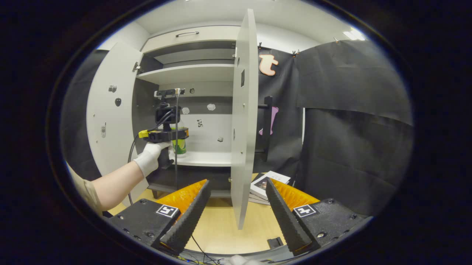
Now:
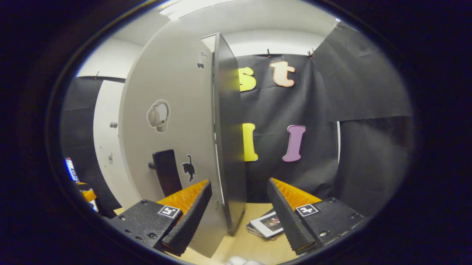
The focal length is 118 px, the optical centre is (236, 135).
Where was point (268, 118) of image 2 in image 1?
hidden
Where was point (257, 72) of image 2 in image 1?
hidden
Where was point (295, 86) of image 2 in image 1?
[275, 76]
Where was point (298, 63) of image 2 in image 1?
[281, 58]
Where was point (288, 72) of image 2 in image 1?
[272, 64]
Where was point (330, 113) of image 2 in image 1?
[299, 101]
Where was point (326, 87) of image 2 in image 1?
[301, 81]
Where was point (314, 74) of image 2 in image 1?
[292, 69]
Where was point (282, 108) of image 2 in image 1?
[261, 92]
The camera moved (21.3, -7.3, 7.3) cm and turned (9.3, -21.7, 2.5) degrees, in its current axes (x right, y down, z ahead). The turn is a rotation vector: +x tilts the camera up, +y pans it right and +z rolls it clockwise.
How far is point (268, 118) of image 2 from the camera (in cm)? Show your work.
Match in image 1: hidden, so can't triangulate
Depth by eye ≈ 78.2 cm
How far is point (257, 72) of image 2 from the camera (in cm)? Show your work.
Match in image 1: hidden, so can't triangulate
Depth by eye ≈ 77.8 cm
